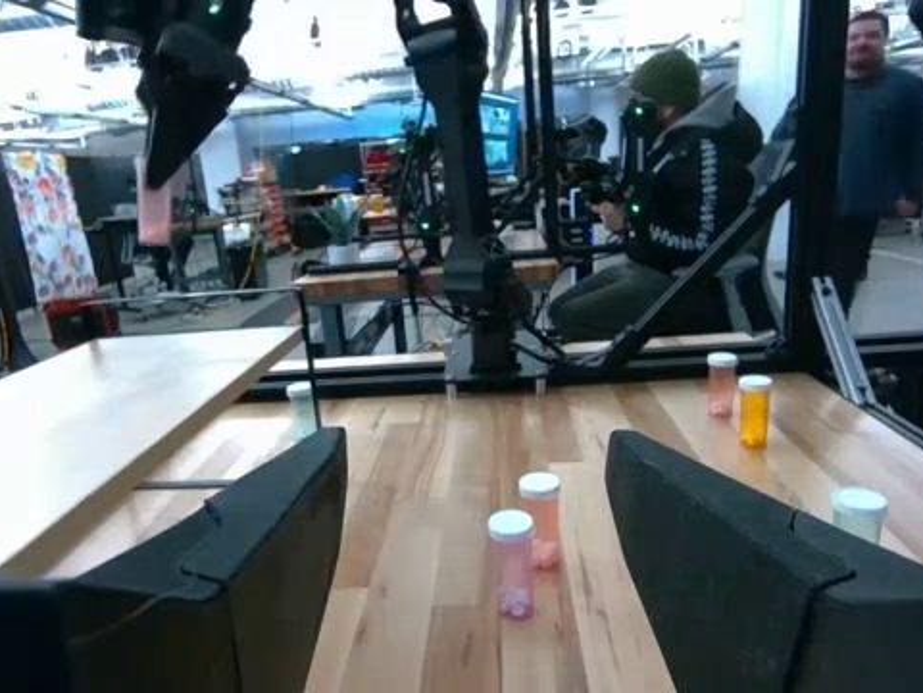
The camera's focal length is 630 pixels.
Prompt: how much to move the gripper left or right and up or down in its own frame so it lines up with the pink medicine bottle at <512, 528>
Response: right 1.4 inches / down 6.4 inches

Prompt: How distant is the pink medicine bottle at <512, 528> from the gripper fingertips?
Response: approximately 10.4 inches

